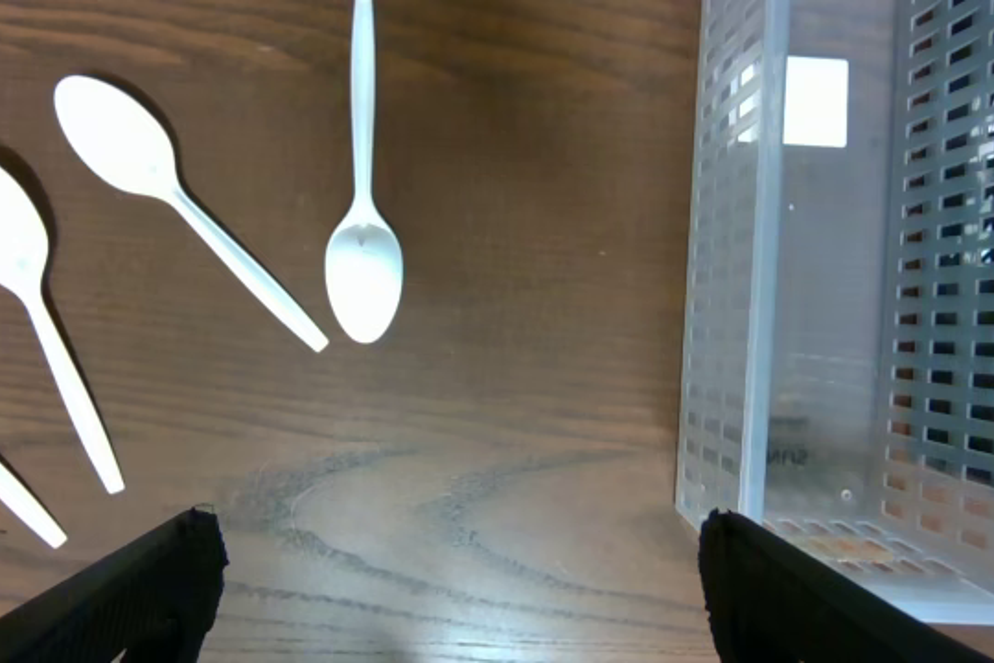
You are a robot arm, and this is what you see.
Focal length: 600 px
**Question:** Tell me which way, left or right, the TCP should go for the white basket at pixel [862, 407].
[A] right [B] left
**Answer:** A

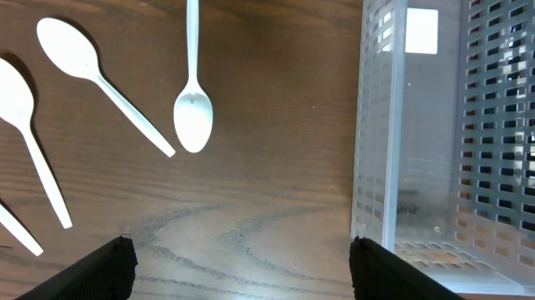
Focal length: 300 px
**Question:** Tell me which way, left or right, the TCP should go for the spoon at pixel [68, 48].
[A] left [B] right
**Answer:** A

